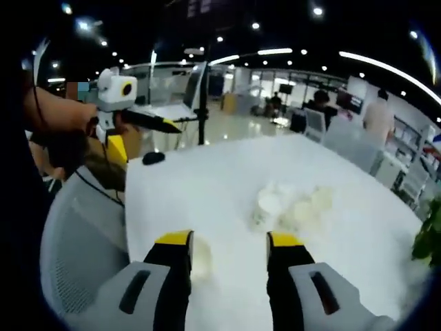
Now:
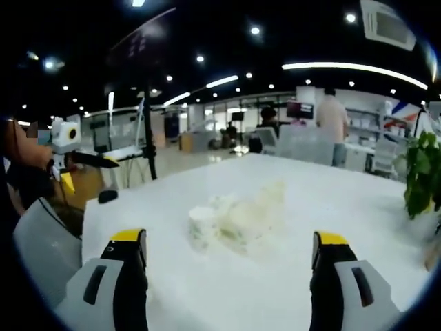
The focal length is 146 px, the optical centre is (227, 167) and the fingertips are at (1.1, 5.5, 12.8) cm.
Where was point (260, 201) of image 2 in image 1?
[316, 201]
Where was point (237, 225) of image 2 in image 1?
[298, 223]
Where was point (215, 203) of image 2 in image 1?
[275, 192]
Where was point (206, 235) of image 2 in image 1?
[267, 224]
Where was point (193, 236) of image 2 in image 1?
[256, 222]
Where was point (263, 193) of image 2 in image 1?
[317, 194]
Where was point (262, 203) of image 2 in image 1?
[318, 204]
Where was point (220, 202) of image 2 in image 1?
[279, 191]
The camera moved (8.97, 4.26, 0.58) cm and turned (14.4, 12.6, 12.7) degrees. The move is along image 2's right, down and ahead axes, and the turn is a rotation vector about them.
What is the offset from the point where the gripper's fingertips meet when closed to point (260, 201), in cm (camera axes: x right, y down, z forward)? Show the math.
Match in image 1: (316, 201)
Lens distortion: too large to triangulate
Depth ≈ 29.7 cm
Right of the camera ≈ 7.0 cm
Down from the camera ≈ 7.0 cm
Offset = (right, down, depth) - fingertips = (7.0, 7.0, 29.7) - (1.1, 5.5, 12.8) = (5.9, 1.5, 16.9) cm
Between the fingers? no
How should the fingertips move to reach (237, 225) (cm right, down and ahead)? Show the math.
Match in image 1: (298, 223)
Lens distortion: too large to triangulate
Depth ≈ 23.0 cm
Right of the camera ≈ 1.6 cm
Down from the camera ≈ 9.7 cm
Offset = (right, down, depth) - fingertips = (1.6, 9.7, 23.0) - (1.1, 5.5, 12.8) = (0.5, 4.2, 10.2) cm
Between the fingers? no
